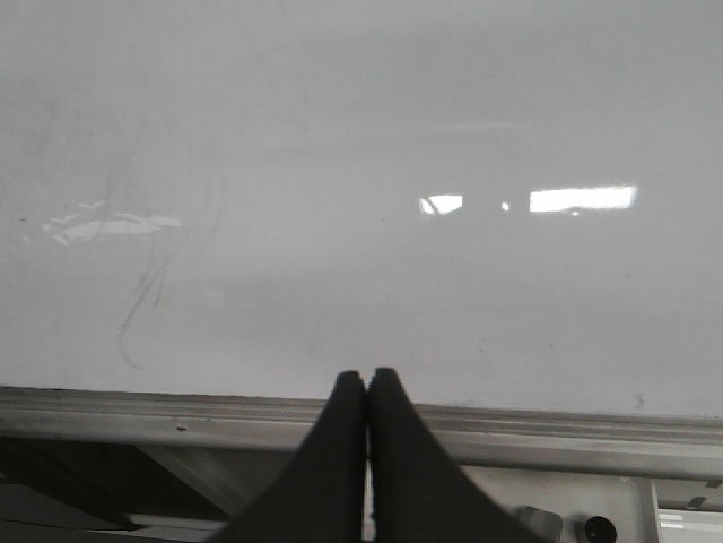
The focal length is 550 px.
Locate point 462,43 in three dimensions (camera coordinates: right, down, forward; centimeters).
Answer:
(3.0, -6.7, 17.3)

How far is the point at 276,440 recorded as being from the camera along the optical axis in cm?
20.8

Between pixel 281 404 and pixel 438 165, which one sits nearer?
pixel 438 165

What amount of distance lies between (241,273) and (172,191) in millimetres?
39

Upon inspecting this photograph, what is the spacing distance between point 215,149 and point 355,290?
0.070 meters

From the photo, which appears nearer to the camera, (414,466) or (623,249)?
(414,466)

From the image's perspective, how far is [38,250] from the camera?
219 millimetres

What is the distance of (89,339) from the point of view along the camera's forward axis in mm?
221

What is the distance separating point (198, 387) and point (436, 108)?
0.137 metres

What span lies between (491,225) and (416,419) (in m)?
0.105

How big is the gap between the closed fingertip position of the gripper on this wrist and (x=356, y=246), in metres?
0.084

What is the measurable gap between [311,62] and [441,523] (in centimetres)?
15.6

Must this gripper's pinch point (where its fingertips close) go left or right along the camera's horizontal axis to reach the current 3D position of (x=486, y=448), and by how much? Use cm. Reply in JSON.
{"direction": "right", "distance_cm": 4.1}

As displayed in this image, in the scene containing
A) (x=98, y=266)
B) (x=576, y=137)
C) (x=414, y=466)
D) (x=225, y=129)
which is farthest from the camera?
(x=98, y=266)

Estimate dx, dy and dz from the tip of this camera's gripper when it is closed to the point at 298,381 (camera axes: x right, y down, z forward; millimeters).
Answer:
(-26, 14, 90)

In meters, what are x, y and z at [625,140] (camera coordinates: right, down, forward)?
(0.079, -0.036, 0.169)

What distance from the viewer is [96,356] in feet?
0.729

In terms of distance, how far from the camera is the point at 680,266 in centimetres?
17.3

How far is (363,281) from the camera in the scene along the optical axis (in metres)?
0.195

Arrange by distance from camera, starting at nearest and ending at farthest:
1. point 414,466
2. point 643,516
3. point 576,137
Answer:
point 414,466 < point 576,137 < point 643,516

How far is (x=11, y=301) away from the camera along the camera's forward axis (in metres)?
0.225

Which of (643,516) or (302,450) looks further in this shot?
(643,516)

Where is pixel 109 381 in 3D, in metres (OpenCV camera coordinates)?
(-0.103, 0.049, 0.223)

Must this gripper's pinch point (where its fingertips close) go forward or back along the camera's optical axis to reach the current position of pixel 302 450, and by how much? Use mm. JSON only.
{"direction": "back", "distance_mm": 35}

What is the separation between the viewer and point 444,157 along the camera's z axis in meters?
0.181

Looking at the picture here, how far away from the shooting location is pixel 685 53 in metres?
0.161

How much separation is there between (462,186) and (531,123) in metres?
0.028
